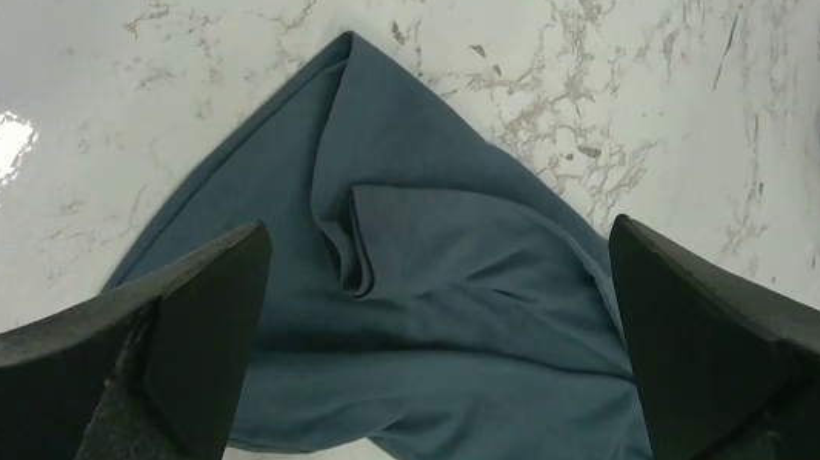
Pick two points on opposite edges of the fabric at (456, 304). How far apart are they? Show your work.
Actual size ≈ 21.4 cm
Edges: (346, 441), (549, 191)
Size in the image = √((549 − 346)² + (441 − 191)²) = 322 px
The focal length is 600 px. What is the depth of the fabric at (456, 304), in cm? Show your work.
Depth = focal length × actual size ÷ size in the image = 600 × 21.4 ÷ 322 = 39.9 cm
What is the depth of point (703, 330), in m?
0.095
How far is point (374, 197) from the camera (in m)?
0.361
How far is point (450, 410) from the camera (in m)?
0.402
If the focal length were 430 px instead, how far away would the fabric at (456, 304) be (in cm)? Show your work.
Depth = focal length × actual size ÷ size in the image = 430 × 21.4 ÷ 322 = 28.6 cm
